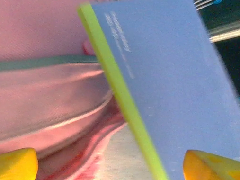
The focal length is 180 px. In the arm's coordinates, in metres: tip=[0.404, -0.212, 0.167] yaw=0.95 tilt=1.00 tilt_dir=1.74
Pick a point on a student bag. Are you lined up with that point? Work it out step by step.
Student bag: pixel (27, 96)
Spot straight below the gripper: (32, 144)
Offset right in the picture ≈ -0.009 m
Offset up in the picture ≈ 0.039 m
Picture right, in the arm's axes = (cos(yaw), sin(yaw)) = (cos(0.95), sin(0.95)) = (0.582, 0.813)
Picture up, in the arm's axes = (-sin(yaw), cos(yaw)) = (-0.813, 0.582)
Move = offset right × picture right + offset up × picture up = -0.009 × (0.582, 0.813) + 0.039 × (-0.813, 0.582) = (-0.037, 0.015) m
New position = tip + move = (0.404, -0.212) + (-0.037, 0.015) = (0.367, -0.197) m
Length of the move = √((-0.037)² + 0.015²) = 0.040 m
Lined up (within 0.02 m)? 0.040 ≥ 0.02, so no
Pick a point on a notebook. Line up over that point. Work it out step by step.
Notebook: pixel (178, 73)
Spot straight below the gripper: (32, 144)
Offset right in the picture ≈ 0.085 m
Offset up in the picture ≈ 0.061 m
Picture right, in the arm's axes = (cos(yaw), sin(yaw)) = (cos(0.95), sin(0.95)) = (0.582, 0.813)
Picture up, in the arm's axes = (-sin(yaw), cos(yaw)) = (-0.813, 0.582)
Move = offset right × picture right + offset up × picture up = 0.085 × (0.582, 0.813) + 0.061 × (-0.813, 0.582) = (0.000, 0.105) m
New position = tip + move = (0.404, -0.212) + (0.000, 0.105) = (0.404, -0.107) m
Length of the move = √(0.000² + 0.105²) = 0.105 m
Lined up to begin with (within 0.02 m)? 0.105 ≥ 0.02, so no
